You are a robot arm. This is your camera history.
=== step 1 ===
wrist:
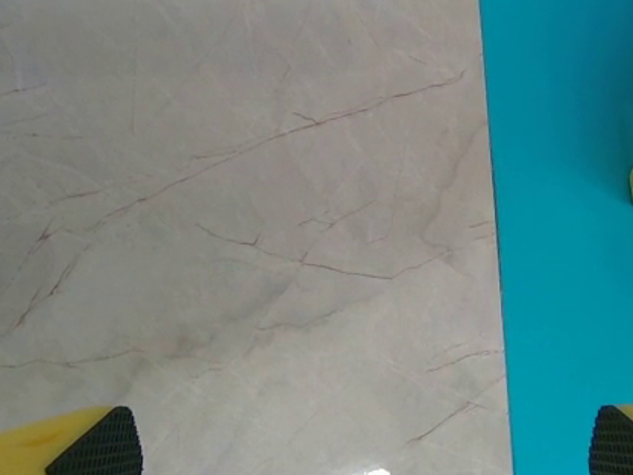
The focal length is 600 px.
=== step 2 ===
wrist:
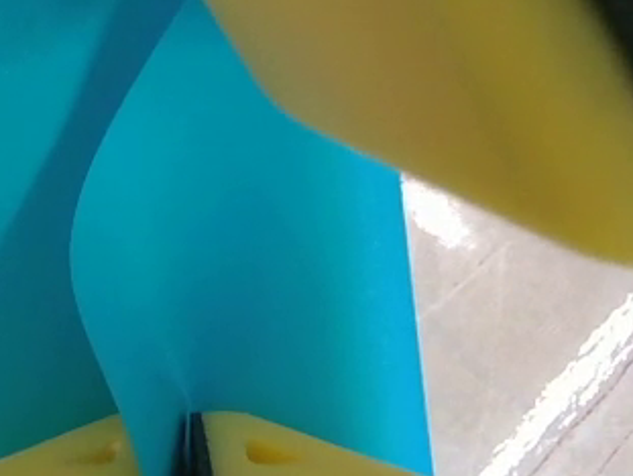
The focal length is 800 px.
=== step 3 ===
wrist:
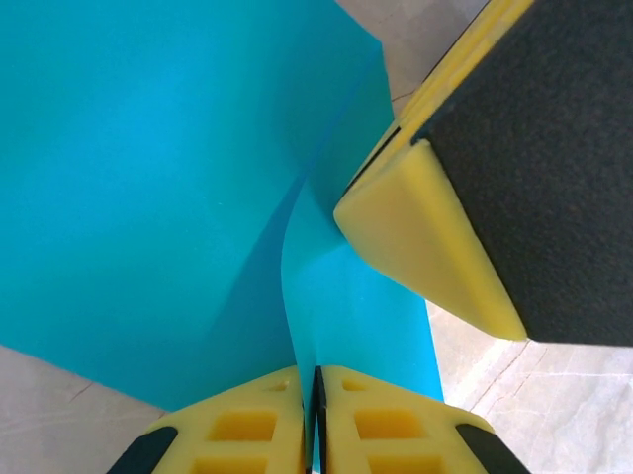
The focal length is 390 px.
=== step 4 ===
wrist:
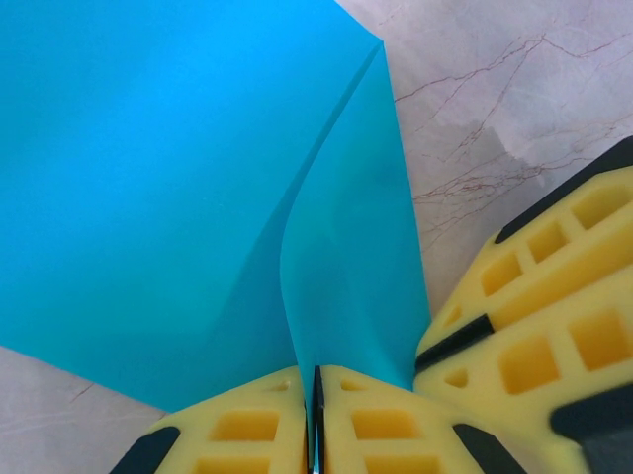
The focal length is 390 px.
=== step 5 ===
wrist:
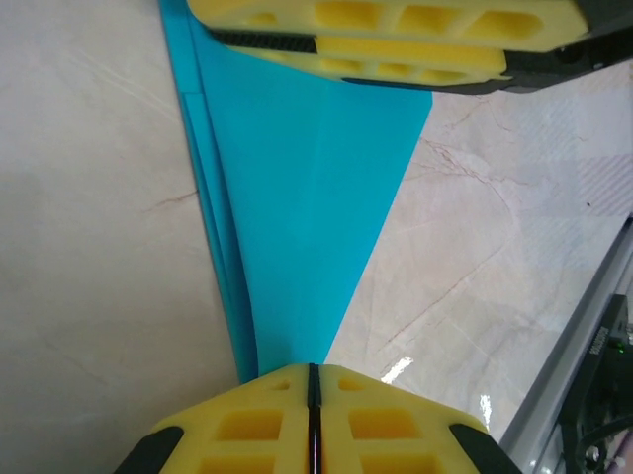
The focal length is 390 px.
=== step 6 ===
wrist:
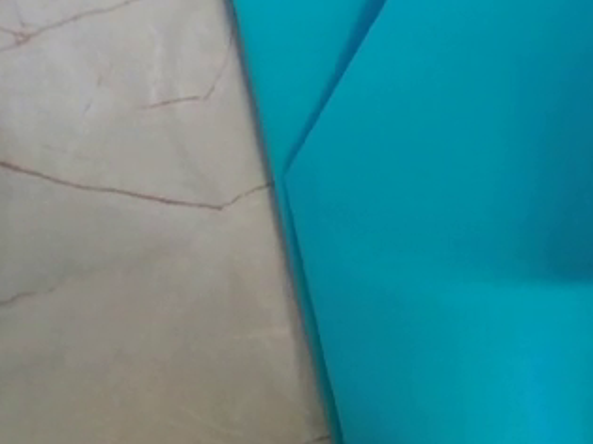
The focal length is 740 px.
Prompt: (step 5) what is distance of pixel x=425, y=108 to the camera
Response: 13.6 cm

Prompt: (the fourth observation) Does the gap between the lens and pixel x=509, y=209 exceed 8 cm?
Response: Yes

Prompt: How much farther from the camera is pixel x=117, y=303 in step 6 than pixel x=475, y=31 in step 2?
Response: 4.4 cm

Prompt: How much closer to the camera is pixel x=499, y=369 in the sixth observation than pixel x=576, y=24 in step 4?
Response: 2.0 cm

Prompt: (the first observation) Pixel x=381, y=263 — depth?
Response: 17.8 cm

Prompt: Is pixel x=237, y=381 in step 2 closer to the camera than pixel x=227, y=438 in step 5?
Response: No

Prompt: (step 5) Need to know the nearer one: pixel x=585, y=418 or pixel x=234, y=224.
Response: Pixel x=234, y=224

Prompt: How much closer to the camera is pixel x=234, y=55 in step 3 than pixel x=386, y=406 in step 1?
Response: 9.4 cm

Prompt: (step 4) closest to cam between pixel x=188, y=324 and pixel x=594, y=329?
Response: Pixel x=594, y=329

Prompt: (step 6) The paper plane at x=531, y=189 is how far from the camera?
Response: 9.3 cm

